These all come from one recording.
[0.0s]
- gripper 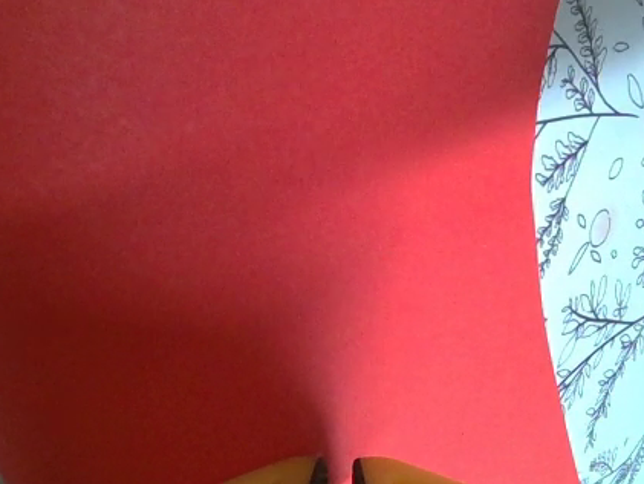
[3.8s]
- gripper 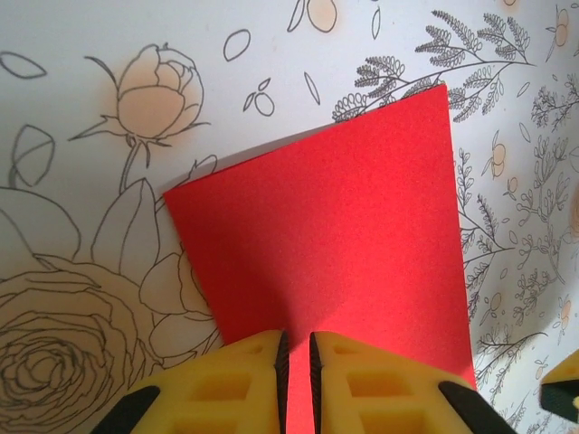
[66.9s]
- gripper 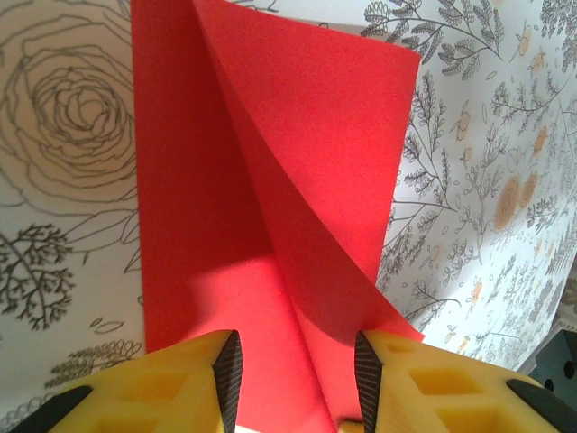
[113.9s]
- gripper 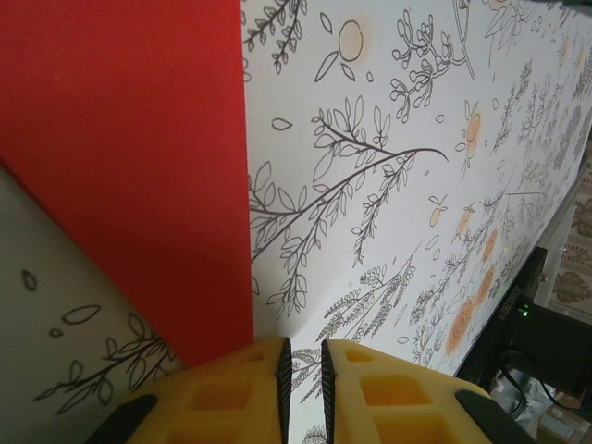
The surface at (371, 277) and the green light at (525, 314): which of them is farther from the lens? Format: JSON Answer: {"answer": "green light at (525, 314)"}
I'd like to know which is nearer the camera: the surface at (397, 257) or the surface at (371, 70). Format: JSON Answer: {"answer": "surface at (371, 70)"}
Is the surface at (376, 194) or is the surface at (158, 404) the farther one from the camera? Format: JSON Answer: {"answer": "surface at (376, 194)"}
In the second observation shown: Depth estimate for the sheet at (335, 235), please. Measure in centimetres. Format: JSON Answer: {"answer_cm": 10.0}
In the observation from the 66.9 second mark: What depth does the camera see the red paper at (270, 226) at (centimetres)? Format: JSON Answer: {"answer_cm": 10.3}
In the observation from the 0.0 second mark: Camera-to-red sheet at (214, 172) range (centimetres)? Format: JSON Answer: {"answer_cm": 6.7}
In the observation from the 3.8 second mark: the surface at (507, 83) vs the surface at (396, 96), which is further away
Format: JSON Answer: {"answer": "surface at (507, 83)"}
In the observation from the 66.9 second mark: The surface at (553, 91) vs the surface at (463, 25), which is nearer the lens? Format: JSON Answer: {"answer": "surface at (463, 25)"}
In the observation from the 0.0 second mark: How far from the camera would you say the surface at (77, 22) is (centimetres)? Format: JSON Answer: {"answer_cm": 5.5}
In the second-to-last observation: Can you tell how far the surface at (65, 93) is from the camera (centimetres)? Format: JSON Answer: {"answer_cm": 6.6}
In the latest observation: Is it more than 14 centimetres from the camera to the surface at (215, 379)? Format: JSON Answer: {"answer": false}
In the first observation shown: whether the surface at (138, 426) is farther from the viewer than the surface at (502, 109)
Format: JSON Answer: {"answer": false}
